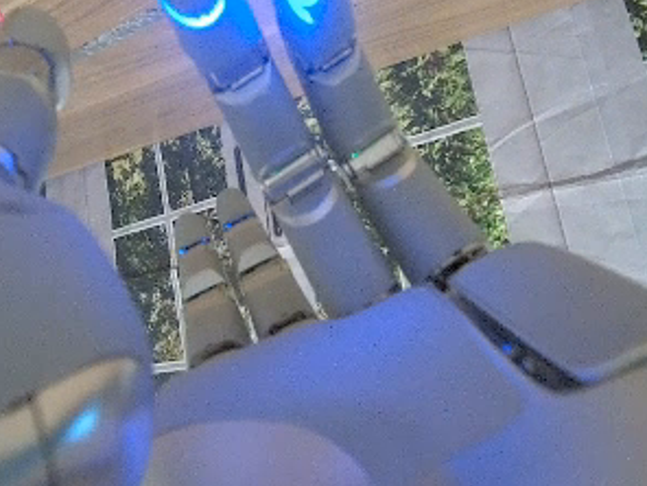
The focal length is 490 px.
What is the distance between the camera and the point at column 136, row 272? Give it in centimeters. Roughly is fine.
It's 74 cm away.
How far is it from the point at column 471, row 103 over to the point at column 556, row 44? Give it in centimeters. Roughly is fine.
10 cm
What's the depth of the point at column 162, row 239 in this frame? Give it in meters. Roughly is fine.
It's about 0.72 m away.
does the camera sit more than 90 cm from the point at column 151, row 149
No.
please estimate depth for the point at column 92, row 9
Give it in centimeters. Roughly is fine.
36 cm, roughly.
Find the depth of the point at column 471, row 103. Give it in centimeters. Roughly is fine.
Its depth is about 55 cm.
